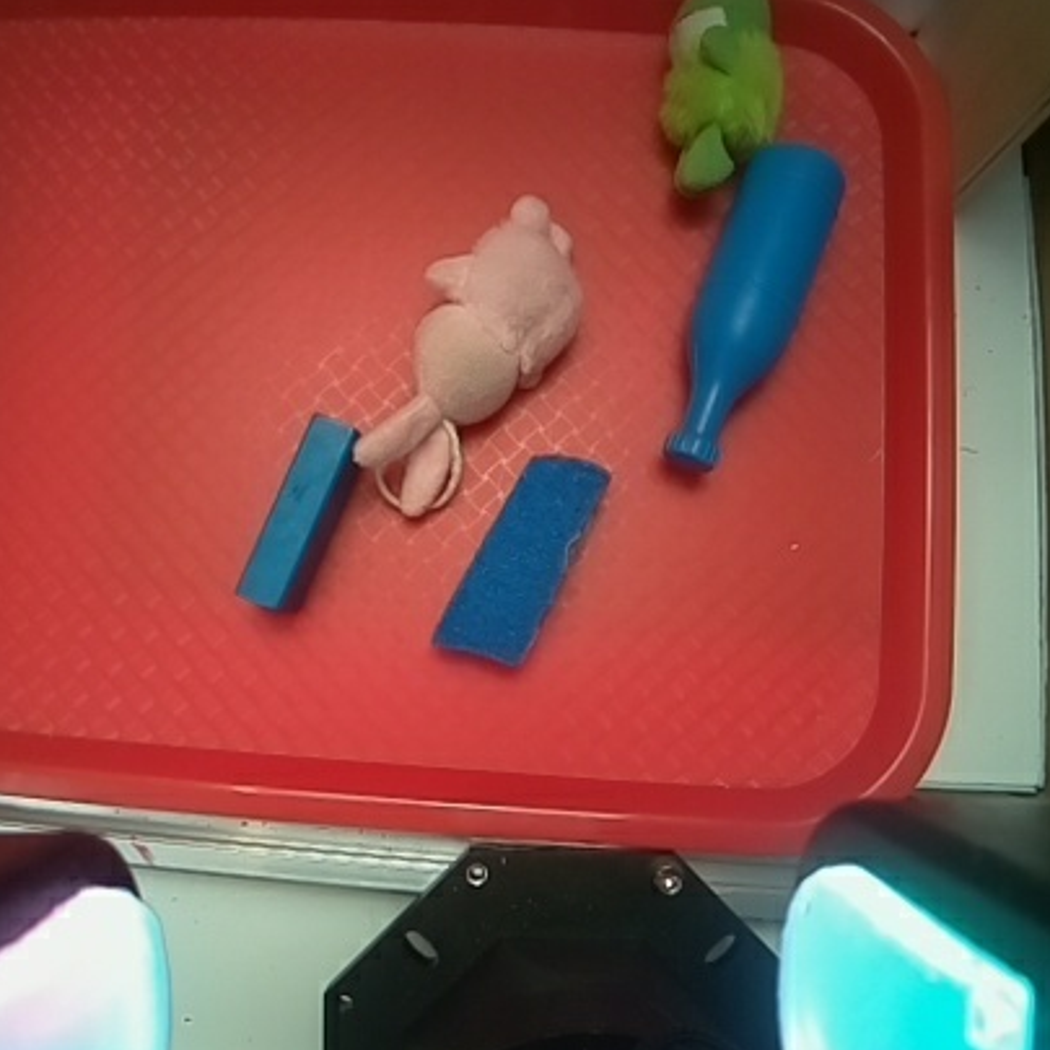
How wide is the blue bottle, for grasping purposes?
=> 0.032 meters
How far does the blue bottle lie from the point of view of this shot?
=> 0.264 meters
